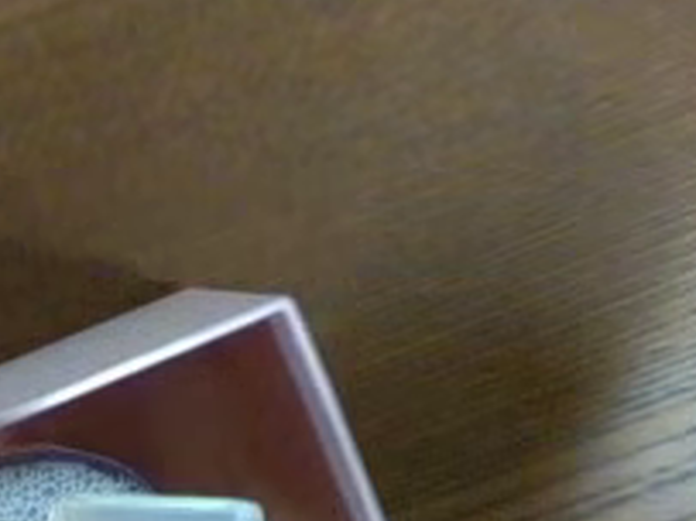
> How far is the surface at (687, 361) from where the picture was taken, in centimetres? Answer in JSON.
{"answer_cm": 28.3}
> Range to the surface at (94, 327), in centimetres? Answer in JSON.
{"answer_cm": 24.2}
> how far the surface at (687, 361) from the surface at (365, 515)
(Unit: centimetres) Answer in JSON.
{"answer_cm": 13.9}
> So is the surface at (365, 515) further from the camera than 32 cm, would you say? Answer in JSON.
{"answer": false}
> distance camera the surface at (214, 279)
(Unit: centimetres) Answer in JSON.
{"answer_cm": 25.2}
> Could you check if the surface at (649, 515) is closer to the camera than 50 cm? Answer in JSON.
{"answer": true}
